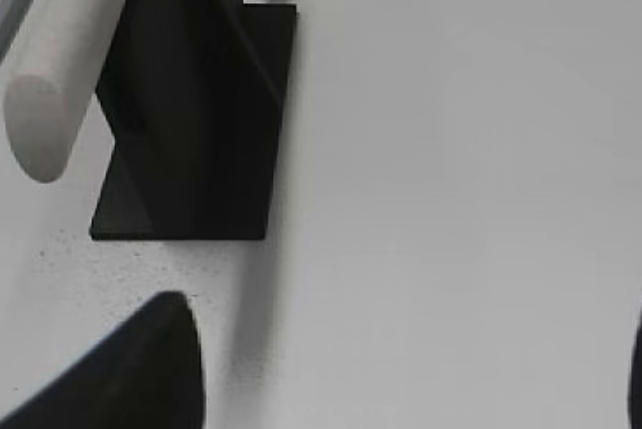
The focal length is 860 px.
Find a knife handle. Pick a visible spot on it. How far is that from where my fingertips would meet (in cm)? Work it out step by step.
Where the fingertips would meet: at (422, 356), depth ~ 12.1 cm
Knife handle: at (57, 75), depth ~ 24.7 cm
Forward = object depth - fingertip depth = 24.7 - 12.1 = 12.6 cm
Right of the fingertips ~ -10.5 cm
Down from the fingertips ~ -5.4 cm
Straight-line distance = sqrt(forward**2 + right**2 + down**2) = sqrt(12.6**2 + (-10.5)**2 + (-5.4)**2) = 17.3 cm
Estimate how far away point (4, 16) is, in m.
0.474
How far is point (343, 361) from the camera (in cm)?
35.3
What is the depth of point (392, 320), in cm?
36.5
